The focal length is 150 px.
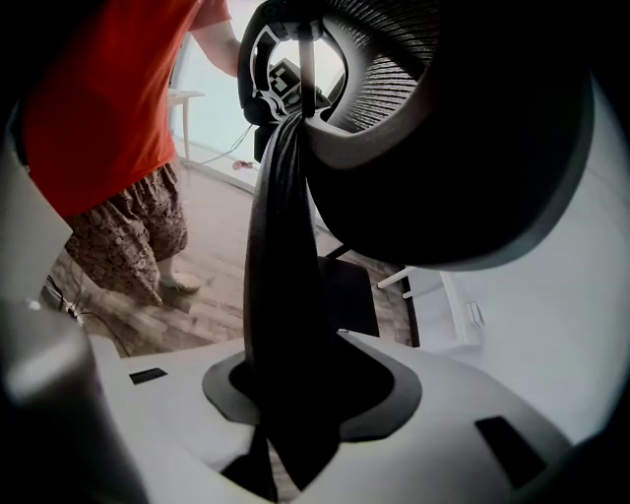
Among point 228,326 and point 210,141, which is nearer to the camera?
point 228,326

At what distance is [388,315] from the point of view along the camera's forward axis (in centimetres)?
148.7

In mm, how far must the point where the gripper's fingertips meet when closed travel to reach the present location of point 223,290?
986

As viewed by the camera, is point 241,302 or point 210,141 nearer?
point 241,302

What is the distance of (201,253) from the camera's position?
90.4cm

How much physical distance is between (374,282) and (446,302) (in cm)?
87.8

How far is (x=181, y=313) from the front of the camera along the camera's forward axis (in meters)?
0.662

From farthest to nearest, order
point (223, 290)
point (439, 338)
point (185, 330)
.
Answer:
point (439, 338) → point (223, 290) → point (185, 330)

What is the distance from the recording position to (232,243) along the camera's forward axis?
1.070m

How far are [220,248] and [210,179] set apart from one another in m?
0.846

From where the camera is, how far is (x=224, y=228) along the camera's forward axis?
3.585 ft

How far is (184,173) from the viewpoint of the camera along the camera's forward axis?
1122 mm

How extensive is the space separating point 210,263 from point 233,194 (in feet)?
2.524

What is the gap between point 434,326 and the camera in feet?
4.285

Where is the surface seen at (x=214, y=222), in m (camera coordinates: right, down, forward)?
(-0.827, -0.238, 1.067)

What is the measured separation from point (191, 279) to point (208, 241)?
1.047ft

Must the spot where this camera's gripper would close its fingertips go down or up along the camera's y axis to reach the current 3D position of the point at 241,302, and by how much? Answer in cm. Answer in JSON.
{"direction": "down", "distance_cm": 27.9}

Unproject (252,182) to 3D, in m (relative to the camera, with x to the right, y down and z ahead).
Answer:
(-0.663, -0.731, 1.414)

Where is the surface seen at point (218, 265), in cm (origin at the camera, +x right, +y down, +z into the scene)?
(-68.2, 9.2, 93.2)

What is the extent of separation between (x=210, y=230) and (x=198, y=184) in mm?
597

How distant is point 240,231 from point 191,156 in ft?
3.767

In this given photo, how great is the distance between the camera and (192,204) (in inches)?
40.72

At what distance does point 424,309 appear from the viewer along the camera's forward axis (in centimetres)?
147.9

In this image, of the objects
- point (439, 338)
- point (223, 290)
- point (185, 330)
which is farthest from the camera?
point (439, 338)

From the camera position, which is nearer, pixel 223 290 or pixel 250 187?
pixel 223 290

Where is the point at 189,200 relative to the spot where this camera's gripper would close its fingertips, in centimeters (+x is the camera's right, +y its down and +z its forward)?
(-109.4, -50.6, 92.7)

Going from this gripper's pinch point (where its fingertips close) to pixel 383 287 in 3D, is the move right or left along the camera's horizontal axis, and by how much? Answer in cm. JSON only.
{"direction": "right", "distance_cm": 82.1}
